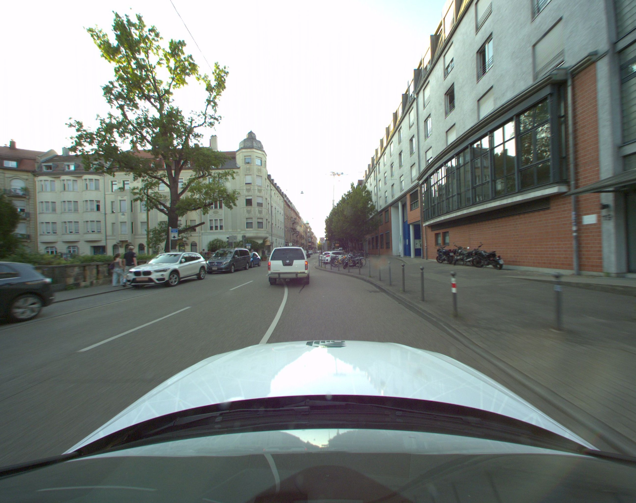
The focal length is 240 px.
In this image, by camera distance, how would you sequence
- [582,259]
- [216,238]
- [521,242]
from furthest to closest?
[216,238] → [521,242] → [582,259]

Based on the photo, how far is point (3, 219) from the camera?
12.6 meters

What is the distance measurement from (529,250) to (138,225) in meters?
50.7

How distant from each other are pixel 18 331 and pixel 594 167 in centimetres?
1620

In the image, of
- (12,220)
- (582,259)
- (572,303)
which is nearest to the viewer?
(572,303)

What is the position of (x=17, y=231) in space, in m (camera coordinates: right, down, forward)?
(-17.38, -1.04, 13.54)

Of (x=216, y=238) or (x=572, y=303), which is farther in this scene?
(x=216, y=238)

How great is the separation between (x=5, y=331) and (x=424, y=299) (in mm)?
9620

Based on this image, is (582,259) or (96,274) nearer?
(582,259)

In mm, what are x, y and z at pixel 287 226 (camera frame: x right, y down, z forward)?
(-10202, -6774, 70052)

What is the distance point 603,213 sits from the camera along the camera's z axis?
7729 mm

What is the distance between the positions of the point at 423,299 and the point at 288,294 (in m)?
4.54

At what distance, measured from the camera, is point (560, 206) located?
360 inches

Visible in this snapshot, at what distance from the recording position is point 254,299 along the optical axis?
25.8 ft

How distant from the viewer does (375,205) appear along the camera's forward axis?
120ft

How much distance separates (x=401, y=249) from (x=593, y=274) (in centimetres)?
1918

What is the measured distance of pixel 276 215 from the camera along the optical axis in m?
53.8

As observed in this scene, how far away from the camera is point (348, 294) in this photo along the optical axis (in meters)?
8.42

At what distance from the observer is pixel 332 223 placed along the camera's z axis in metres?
57.2

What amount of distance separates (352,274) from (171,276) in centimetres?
943

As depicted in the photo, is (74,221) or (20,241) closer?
(20,241)

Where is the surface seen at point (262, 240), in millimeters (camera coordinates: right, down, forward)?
(-10317, -1594, 41116)

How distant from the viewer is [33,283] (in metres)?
5.71
